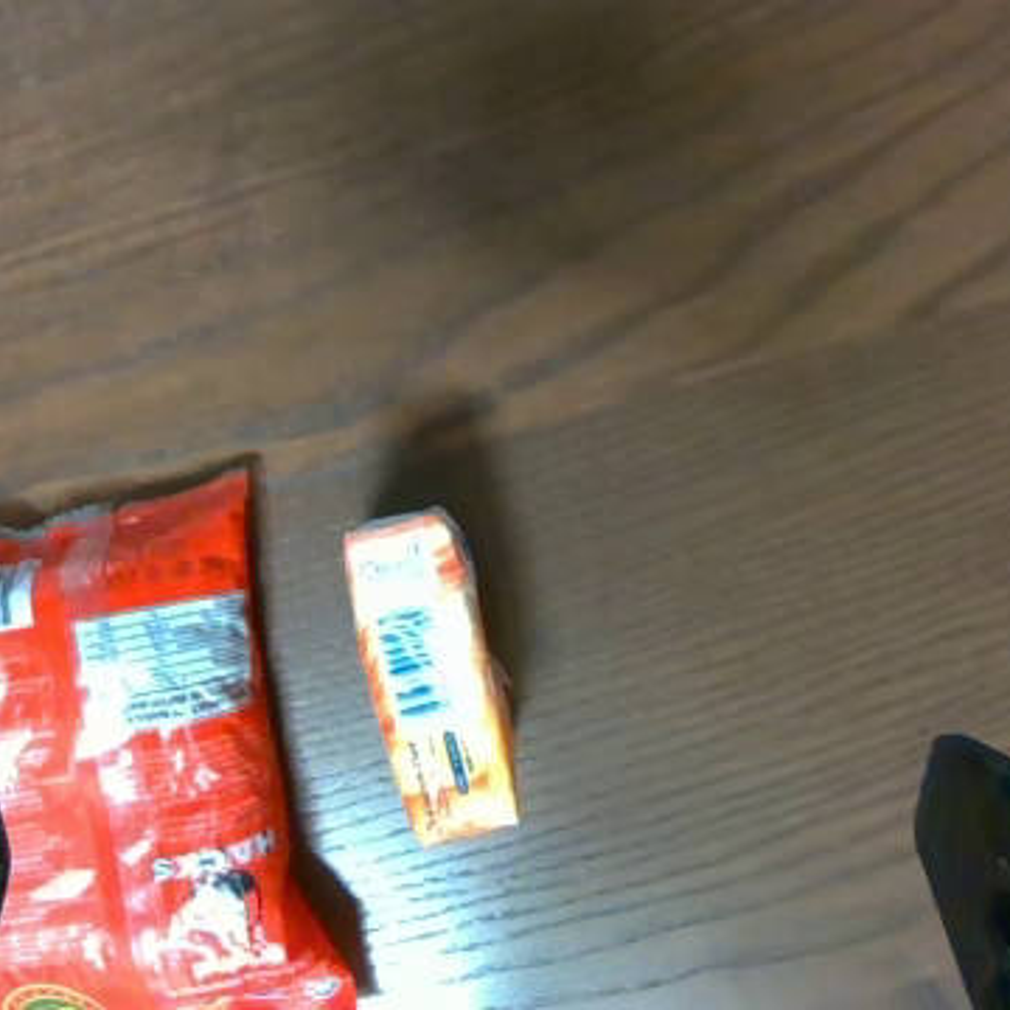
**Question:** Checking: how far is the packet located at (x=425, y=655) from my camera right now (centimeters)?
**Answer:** Approx. 20.8 cm.

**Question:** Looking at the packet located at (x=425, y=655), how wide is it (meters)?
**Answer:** Approx. 0.028 m.

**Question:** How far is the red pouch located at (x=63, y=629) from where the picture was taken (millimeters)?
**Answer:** Approx. 232 mm.

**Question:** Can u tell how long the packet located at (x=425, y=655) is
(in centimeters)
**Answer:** Approx. 7.6 cm.

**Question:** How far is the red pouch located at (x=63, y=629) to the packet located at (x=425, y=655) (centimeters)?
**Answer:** Approx. 9.6 cm.

